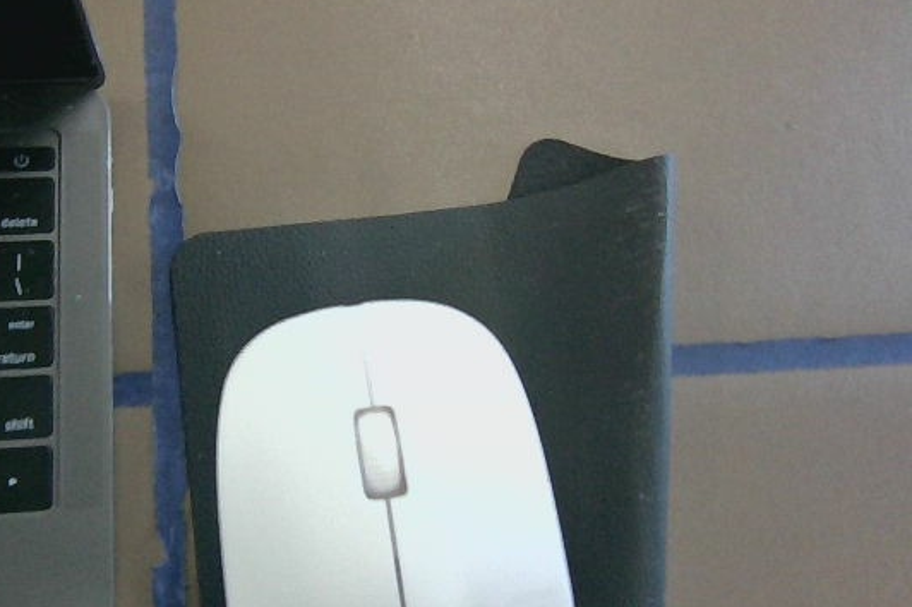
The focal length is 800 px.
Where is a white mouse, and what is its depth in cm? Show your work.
Position in the image: (395, 575)
Opposite edges: (221, 551), (555, 516)
Size in the image = sqrt((555 - 221)**2 + (551 - 516)**2) = 336 px
Actual size ~ 6.9 cm
Distance from the camera = focal length * actual size / size in the image = 800 * 6.9 / 336 = 16.4 cm
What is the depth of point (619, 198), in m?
0.236
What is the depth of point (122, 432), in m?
0.218
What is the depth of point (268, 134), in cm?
24.0
